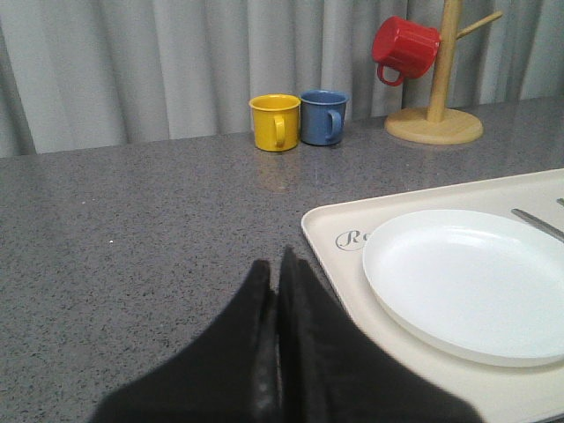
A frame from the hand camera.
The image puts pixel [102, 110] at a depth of 658 millimeters.
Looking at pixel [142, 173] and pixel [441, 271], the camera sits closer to pixel [441, 271].
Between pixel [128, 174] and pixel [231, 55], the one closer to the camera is pixel [128, 174].
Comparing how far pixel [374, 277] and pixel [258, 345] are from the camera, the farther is pixel [374, 277].
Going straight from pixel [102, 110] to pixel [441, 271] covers 532 millimeters.
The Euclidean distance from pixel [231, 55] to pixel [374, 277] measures 455 millimeters.
